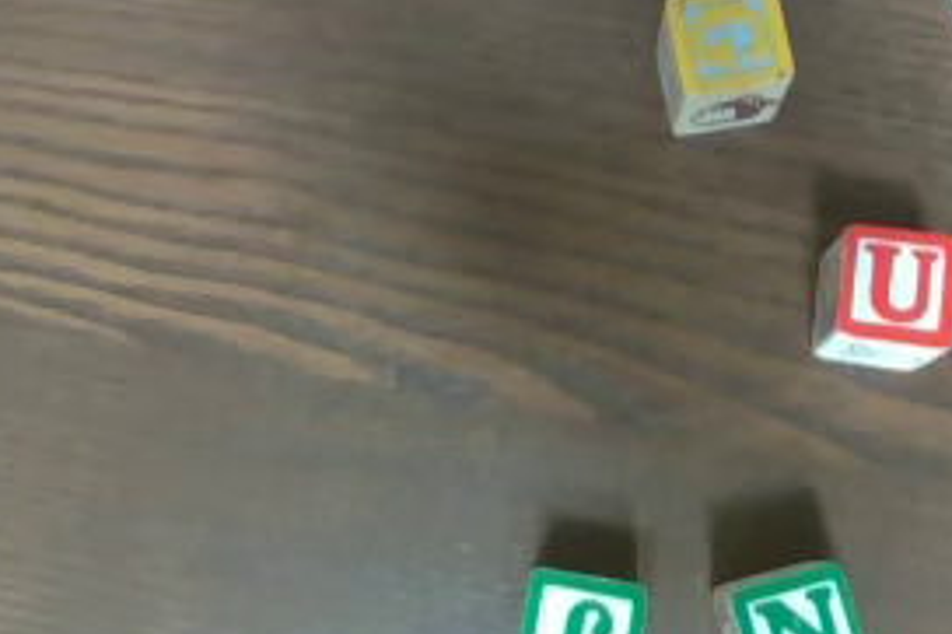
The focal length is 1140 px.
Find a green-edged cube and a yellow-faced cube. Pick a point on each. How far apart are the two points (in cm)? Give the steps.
Green-edged cube: at (589, 611), depth: about 28.6 cm
Yellow-faced cube: at (722, 43), depth: about 30.7 cm
Gap in the image plane: about 15.4 cm
Depth gap = 30.7 - 28.6 = 2.1 cm
Distance = sqrt(gap in the image plane^2 + depth gap^2) = sqrt(15.4^2 + 2.1^2) = 15.5 cm
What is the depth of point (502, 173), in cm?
33.8
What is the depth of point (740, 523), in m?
0.317
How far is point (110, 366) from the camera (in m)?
0.336
